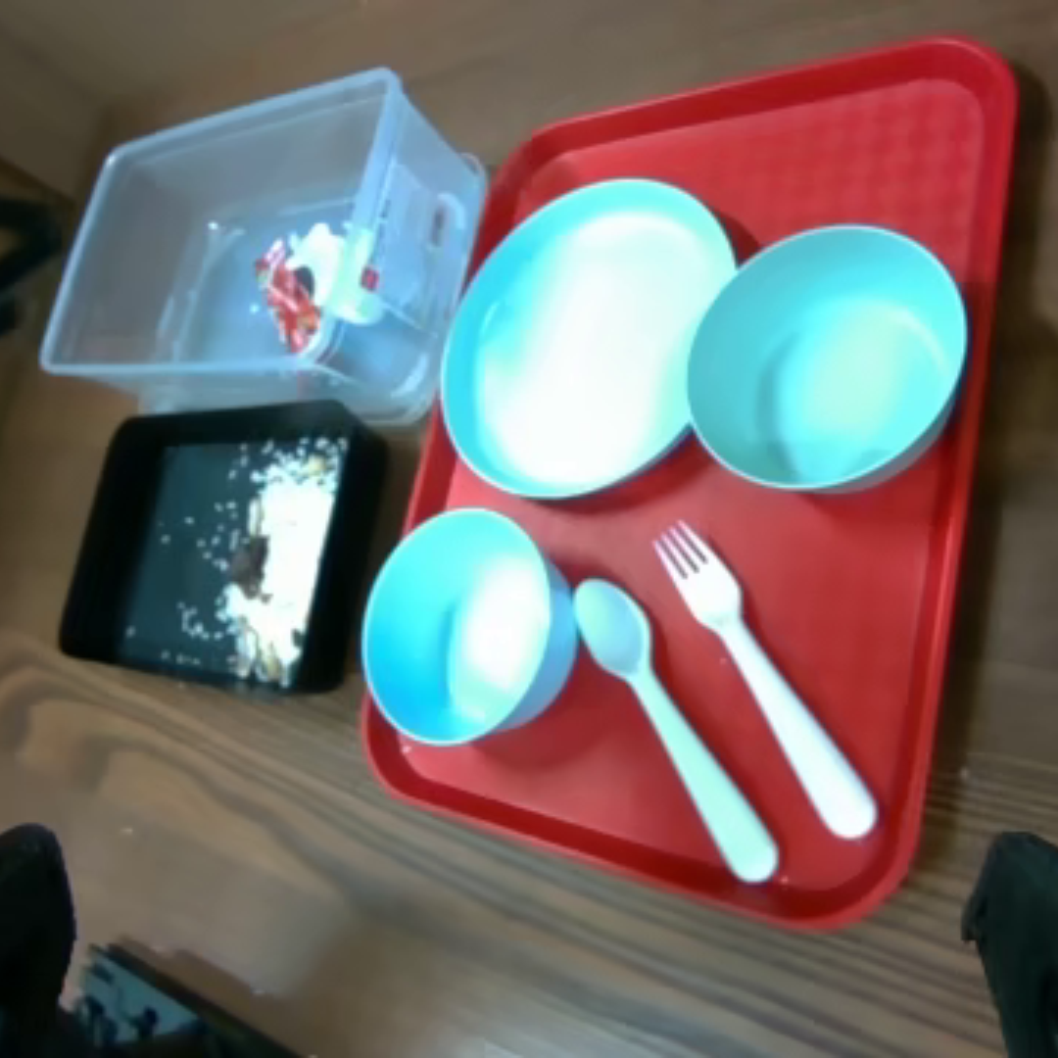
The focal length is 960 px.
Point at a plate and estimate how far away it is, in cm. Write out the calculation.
Position in the image: (601, 280)
Opposite edges: (534, 496), (629, 181)
Apparent size = √((629 − 534)² + (496 − 181)²) = 329 px
Actual size ≈ 18.2 cm
Distance = focal length × actual size / apparent size = 960 × 18.2 / 329 = 53.1 cm
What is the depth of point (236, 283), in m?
0.750
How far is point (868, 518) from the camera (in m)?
0.418
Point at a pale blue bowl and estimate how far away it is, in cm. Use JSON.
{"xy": [468, 630], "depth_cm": 52.4}
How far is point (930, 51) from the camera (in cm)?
44.6
